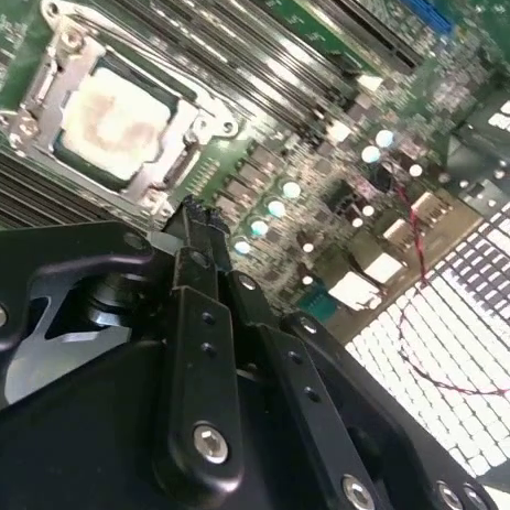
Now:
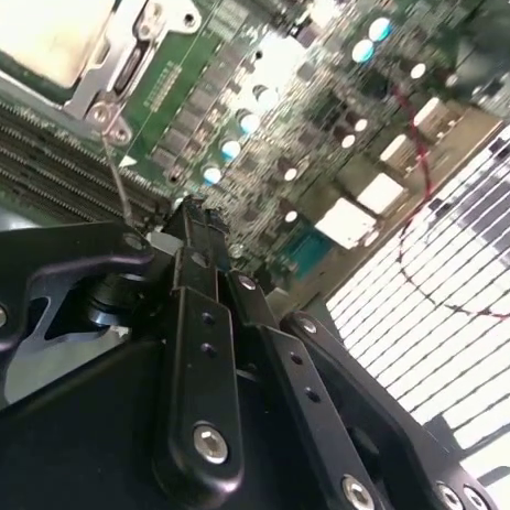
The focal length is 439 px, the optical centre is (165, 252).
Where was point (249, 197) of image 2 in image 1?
[272, 262]
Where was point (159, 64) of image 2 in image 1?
[202, 160]
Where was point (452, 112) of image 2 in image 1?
[443, 203]
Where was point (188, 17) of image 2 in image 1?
[227, 124]
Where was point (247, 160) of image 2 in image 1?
[271, 233]
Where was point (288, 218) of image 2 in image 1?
[304, 281]
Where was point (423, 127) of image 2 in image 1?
[419, 213]
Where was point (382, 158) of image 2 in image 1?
[385, 235]
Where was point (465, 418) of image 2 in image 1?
hidden
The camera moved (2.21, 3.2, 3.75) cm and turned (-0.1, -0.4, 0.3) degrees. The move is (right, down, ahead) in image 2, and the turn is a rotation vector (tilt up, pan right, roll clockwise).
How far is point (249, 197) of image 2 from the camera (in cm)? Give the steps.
Match in image 1: (272, 262)
Lens distortion: small
With the camera's turn undone = (272, 262) rotated by (0.1, 0.4, -0.3) degrees = (275, 261)
Disparity in y = 261 − 197 = 64 px
Pixels from centre = 261 − 252 = 9 px
Depth = (focal length × move down − pixels from centre × move ahead) ÷ disparity = (439 × 3.2 − 9 × 3.75) ÷ 64 = (1404.8 − 33.75) ÷ 64 = 1371.05 ÷ 64 = 21.4 cm
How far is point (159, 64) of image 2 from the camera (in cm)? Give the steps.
Match in image 1: (202, 160)
Lens distortion: small
With the camera's turn undone = (202, 160) rotated by (0.1, 0.4, -0.3) degrees = (205, 159)
Disparity in y = 159 − 64 = 95 px
Pixels from centre = 159 − 252 = -93 px
Depth = (focal length × move down − pixels from centre × move ahead) ÷ disparity = (439 × 3.2 − (-93) × 3.75) ÷ 95 = (1404.8 − (-348.75)) ÷ 95 = 1753.55 ÷ 95 = 18.5 cm
